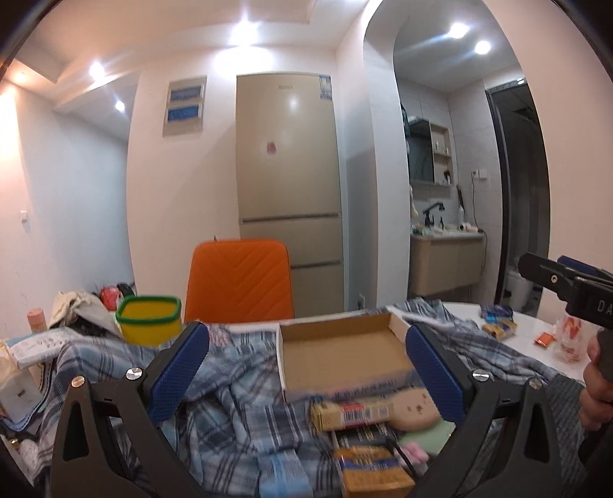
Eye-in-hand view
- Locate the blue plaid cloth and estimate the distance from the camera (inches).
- 230,413, 9 inches
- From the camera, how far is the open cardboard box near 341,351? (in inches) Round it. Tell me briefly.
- 16 inches or so.
